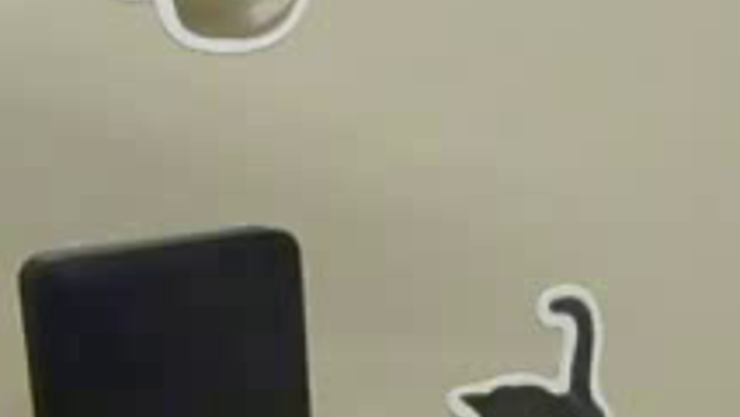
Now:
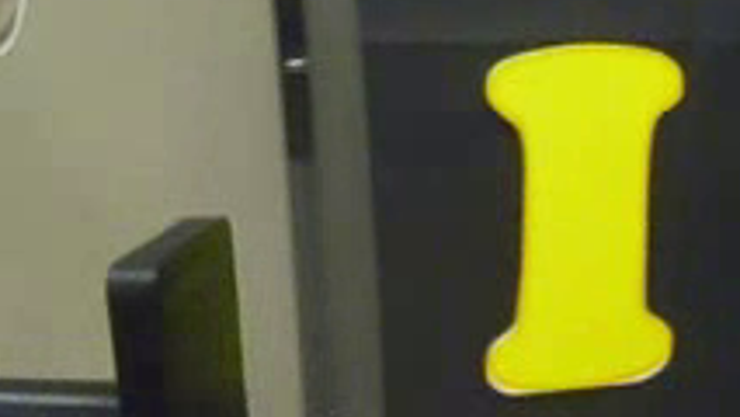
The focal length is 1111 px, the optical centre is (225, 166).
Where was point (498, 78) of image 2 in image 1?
hidden
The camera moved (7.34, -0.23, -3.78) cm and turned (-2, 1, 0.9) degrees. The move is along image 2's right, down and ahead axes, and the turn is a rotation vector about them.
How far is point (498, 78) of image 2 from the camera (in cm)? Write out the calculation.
In image 1: hidden, so can't triangulate
Depth ≈ 44.3 cm
